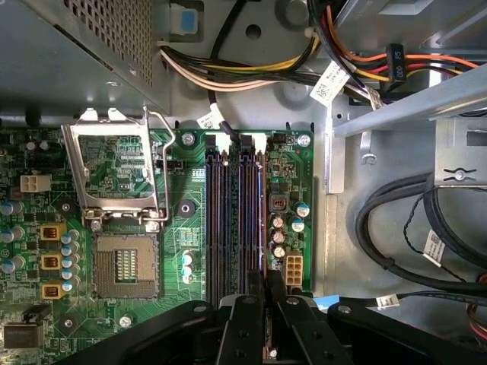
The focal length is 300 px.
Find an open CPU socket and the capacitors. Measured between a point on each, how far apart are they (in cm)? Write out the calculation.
Open CPU socket: pixel (122, 261), depth ≈ 18.8 cm
Capacitors: pixel (278, 222), depth ≈ 18.0 cm
Offset in the image plane ≈ 10.1 cm
Depth offset = 18.8 − 18.0 = 0.8 cm
Distance = √(offset in the image plane² + depth offset²) = √(10.1² + 0.8²) = 10.1 cm
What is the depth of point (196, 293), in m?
0.192
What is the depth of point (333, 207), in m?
0.204
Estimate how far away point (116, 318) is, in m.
0.191
